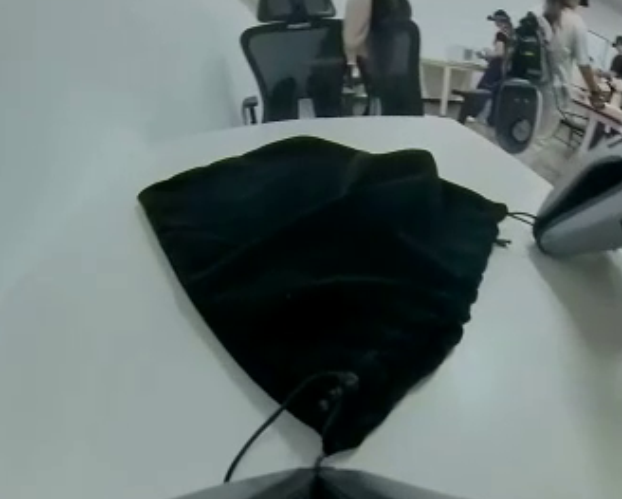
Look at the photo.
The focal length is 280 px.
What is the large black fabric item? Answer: It is a drawstring bag lying flat.
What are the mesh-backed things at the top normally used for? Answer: They are chairs, used for sitting on.
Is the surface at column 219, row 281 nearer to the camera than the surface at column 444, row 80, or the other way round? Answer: surface at column 219, row 281
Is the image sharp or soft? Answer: Soft and slightly blurry.
